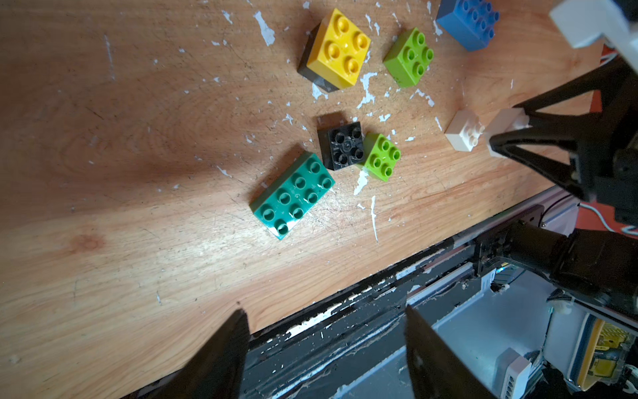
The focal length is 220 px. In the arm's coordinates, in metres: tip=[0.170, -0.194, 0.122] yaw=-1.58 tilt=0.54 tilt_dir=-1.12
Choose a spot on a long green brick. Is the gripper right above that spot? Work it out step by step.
Long green brick: pixel (300, 187)
Going straight down, the gripper lands at: (261, 228)
Gap right in the picture ≈ 0.026 m
Gap up in the picture ≈ 0.035 m
Picture right, in the arm's axes = (cos(yaw), sin(yaw)) = (cos(-1.58), sin(-1.58)) = (-0.009, -1.000)
Picture up, in the arm's axes = (-sin(yaw), cos(yaw)) = (1.000, -0.009)
Move = gap right × picture right + gap up × picture up = 0.026 × (-0.009, -1.000) + 0.035 × (1.000, -0.009) = (0.035, -0.026) m
Goal = tip + move = (0.170, -0.194) + (0.035, -0.026) = (0.205, -0.220) m
Distance to move = √(0.035² + (-0.026)²) = 0.044 m
Lined up (within 0.02 m)? 0.044 ≥ 0.02, so no
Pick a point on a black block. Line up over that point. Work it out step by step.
Black block: pixel (340, 140)
Going straight down, the gripper lands at: (261, 228)
Gap right in the picture ≈ 0.062 m
Gap up in the picture ≈ 0.068 m
Picture right, in the arm's axes = (cos(yaw), sin(yaw)) = (cos(-1.58), sin(-1.58)) = (-0.009, -1.000)
Picture up, in the arm's axes = (-sin(yaw), cos(yaw)) = (1.000, -0.009)
Move = gap right × picture right + gap up × picture up = 0.062 × (-0.009, -1.000) + 0.068 × (1.000, -0.009) = (0.067, -0.063) m
Goal = tip + move = (0.170, -0.194) + (0.067, -0.063) = (0.237, -0.257) m
Distance to move = √(0.067² + (-0.063)²) = 0.092 m
Lined up already (within 0.02 m)? 0.092 ≥ 0.02, so no
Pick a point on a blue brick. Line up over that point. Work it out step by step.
Blue brick: pixel (468, 18)
Going straight down, the gripper lands at: (261, 228)
Gap right in the picture ≈ 0.203 m
Gap up in the picture ≈ 0.173 m
Picture right, in the arm's axes = (cos(yaw), sin(yaw)) = (cos(-1.58), sin(-1.58)) = (-0.009, -1.000)
Picture up, in the arm's axes = (-sin(yaw), cos(yaw)) = (1.000, -0.009)
Move = gap right × picture right + gap up × picture up = 0.203 × (-0.009, -1.000) + 0.173 × (1.000, -0.009) = (0.171, -0.205) m
Goal = tip + move = (0.170, -0.194) + (0.171, -0.205) = (0.341, -0.399) m
Distance to move = √(0.171² + (-0.205)²) = 0.267 m
Lined up already (within 0.02 m)? 0.267 ≥ 0.02, so no
